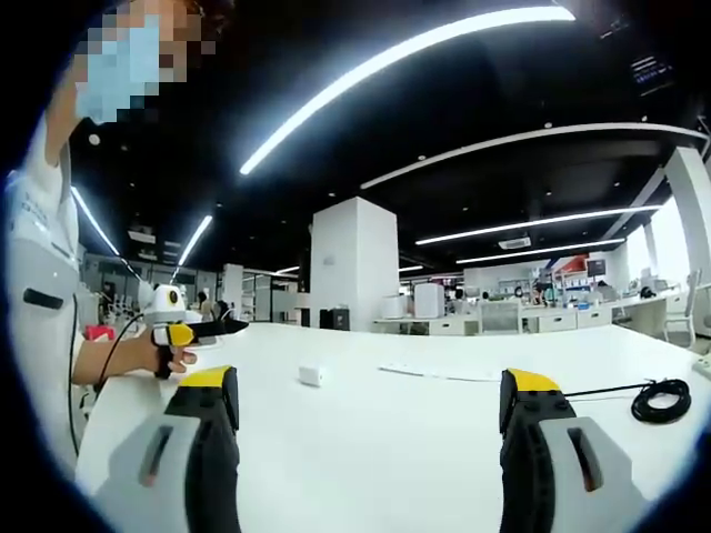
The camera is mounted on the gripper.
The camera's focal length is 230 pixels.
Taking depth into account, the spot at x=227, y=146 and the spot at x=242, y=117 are 1.8 ft apart.
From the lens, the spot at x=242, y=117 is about 6.1 ft away.
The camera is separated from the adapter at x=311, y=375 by 1.3 ft.
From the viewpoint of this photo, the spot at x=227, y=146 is 7.4 ft away.
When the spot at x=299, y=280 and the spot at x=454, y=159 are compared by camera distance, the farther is the spot at x=299, y=280.
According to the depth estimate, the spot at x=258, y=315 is 17.4 ft from the camera.
